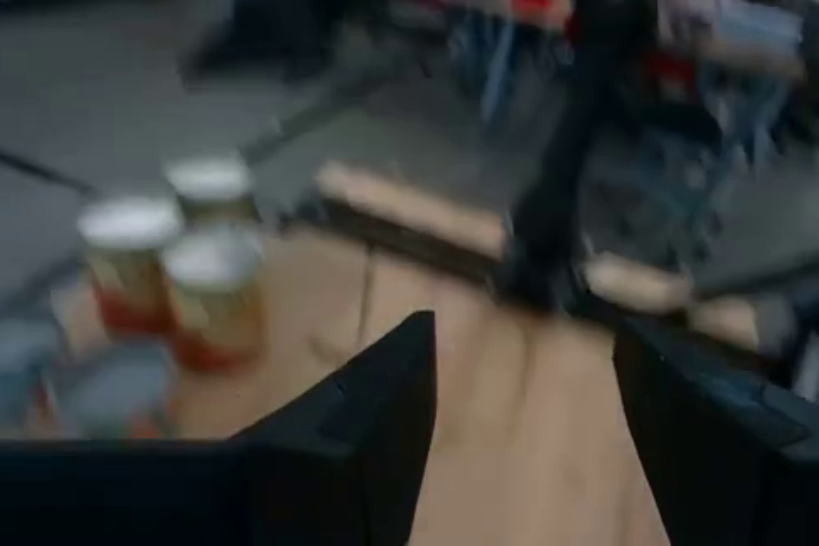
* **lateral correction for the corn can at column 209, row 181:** Left by 0.238 m.
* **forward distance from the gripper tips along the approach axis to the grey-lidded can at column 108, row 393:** 0.182 m.
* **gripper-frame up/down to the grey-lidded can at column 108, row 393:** Down by 0.141 m.
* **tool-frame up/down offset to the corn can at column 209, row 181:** Down by 0.045 m.
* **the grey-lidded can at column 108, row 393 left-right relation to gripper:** Left.
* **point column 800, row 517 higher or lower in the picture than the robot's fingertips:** Lower.
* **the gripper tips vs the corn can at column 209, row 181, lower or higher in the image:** Lower.
